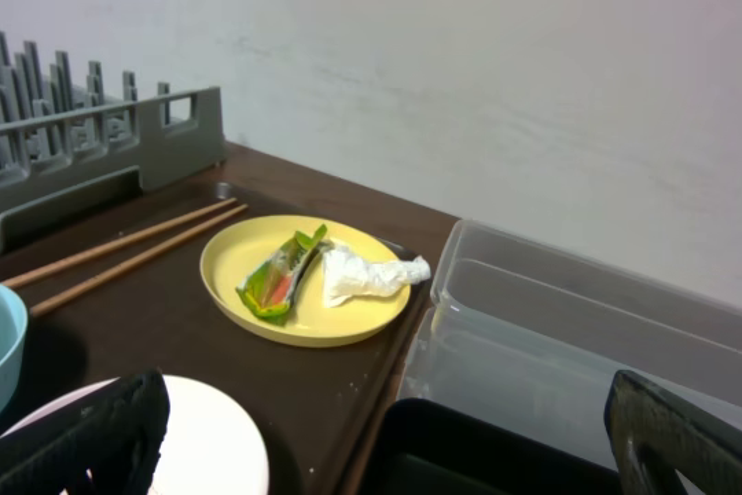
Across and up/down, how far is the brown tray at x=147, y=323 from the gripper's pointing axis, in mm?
Go 173 mm left and 117 mm down.

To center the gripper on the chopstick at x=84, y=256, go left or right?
The answer is left.

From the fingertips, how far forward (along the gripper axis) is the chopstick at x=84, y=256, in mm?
The chopstick at x=84, y=256: 260 mm.

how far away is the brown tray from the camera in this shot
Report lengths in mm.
It's roughly 326 mm from the lens.

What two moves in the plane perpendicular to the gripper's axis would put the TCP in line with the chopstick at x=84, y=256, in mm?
Shift 250 mm left and 91 mm down.

